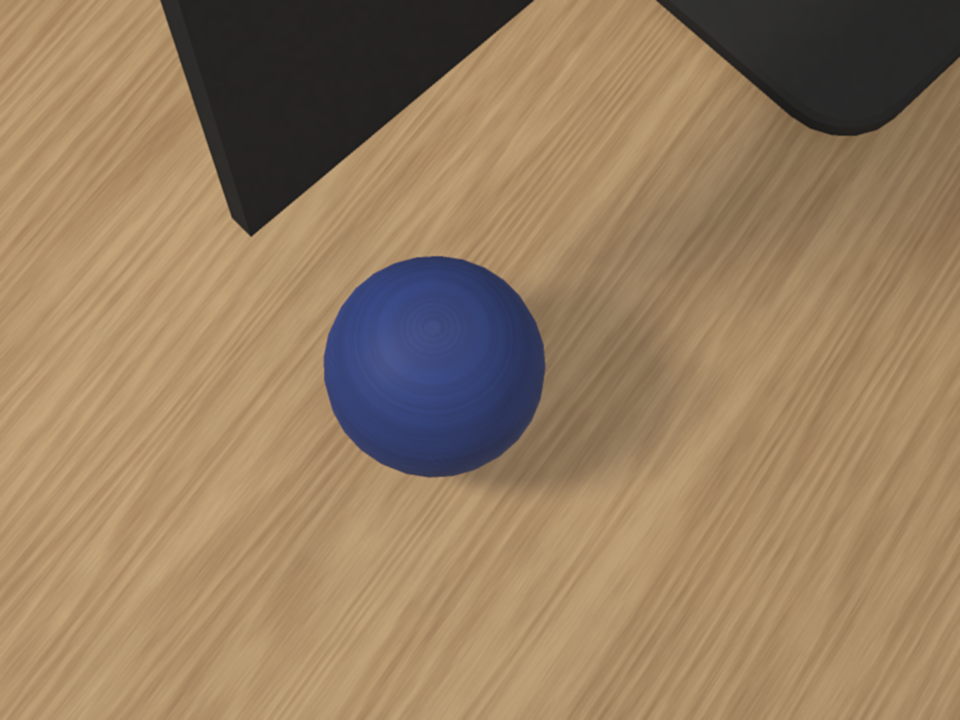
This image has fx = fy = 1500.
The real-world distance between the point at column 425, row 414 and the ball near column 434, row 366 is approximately 14 millimetres.
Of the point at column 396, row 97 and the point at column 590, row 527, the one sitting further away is the point at column 590, row 527.
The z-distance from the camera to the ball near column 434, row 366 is 418 millimetres.
